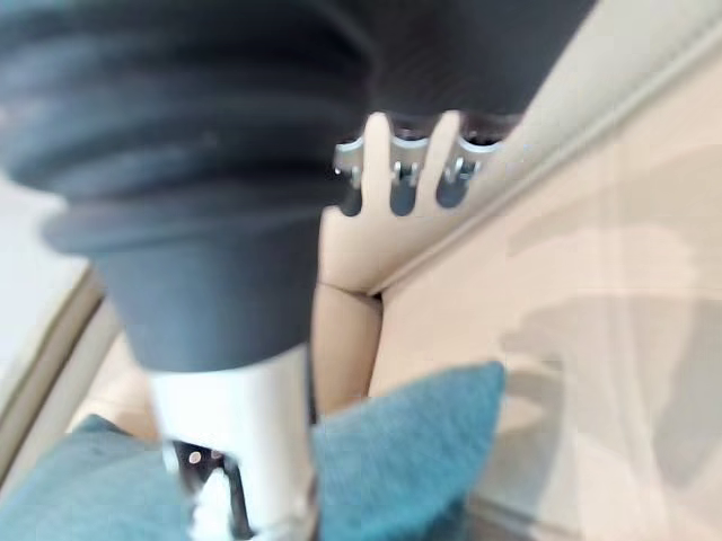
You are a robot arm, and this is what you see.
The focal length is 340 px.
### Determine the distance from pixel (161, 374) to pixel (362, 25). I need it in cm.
Roughly 7.1 centimetres

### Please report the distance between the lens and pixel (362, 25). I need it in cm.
Roughly 6.0 centimetres

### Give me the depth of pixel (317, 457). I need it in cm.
Roughly 18.4 centimetres

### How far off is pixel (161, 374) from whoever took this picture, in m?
Roughly 0.060 metres

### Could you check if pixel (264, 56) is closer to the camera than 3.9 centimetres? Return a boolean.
False

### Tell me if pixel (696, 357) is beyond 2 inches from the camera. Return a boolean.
True

